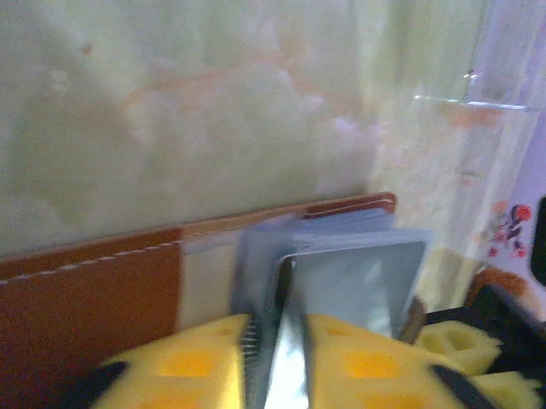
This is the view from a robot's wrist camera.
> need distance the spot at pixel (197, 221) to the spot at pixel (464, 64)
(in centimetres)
18cm
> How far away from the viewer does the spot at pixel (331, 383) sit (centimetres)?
6cm
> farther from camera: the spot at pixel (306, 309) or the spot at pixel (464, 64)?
the spot at pixel (464, 64)
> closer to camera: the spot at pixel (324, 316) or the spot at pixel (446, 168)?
the spot at pixel (324, 316)
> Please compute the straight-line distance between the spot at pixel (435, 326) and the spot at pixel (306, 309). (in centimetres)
8cm
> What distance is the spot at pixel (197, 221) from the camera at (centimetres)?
8cm
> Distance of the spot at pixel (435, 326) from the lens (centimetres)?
14cm
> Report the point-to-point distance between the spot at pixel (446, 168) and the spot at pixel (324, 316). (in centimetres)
17cm
